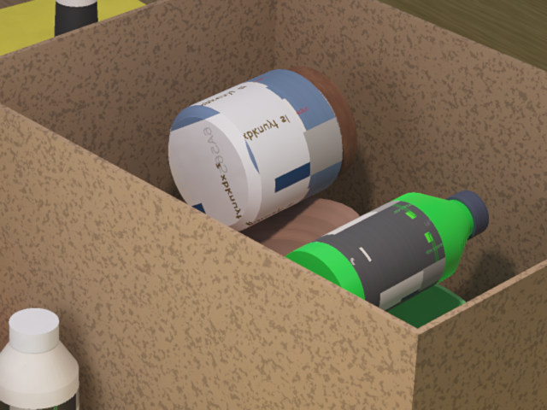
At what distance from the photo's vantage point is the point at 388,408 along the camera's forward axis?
1113mm

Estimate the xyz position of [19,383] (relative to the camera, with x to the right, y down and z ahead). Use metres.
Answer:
(-0.153, 0.107, 1.267)

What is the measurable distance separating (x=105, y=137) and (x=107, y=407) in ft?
0.720

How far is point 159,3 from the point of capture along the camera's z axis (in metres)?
1.430

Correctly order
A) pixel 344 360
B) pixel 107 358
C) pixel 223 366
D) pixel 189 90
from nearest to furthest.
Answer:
1. pixel 344 360
2. pixel 223 366
3. pixel 107 358
4. pixel 189 90

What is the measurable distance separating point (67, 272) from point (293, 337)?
198 millimetres

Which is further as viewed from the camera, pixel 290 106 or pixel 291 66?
pixel 291 66

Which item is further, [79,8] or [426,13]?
[426,13]

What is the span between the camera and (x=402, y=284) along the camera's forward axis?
4.154ft

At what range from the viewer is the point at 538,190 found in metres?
1.394

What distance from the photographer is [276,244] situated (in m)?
1.389

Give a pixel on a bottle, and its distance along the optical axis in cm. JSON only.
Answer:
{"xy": [397, 247], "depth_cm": 126.4}

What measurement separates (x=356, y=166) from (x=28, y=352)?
0.344 meters

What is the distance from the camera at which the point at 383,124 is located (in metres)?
1.480

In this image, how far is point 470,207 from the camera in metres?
1.327

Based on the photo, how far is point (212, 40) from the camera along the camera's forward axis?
1.483 metres

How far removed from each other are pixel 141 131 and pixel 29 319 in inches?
9.21

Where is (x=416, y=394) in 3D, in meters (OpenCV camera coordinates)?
(0.075, 0.099, 1.097)
